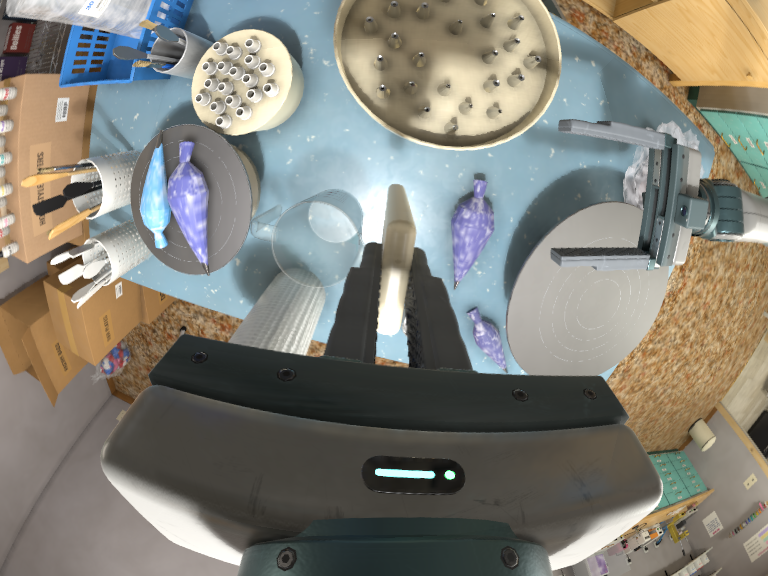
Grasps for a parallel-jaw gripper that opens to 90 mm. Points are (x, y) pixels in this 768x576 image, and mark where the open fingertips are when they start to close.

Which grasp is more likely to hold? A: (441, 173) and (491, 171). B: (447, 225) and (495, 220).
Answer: B

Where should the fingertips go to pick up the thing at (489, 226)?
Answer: [[447, 231], [496, 227]]

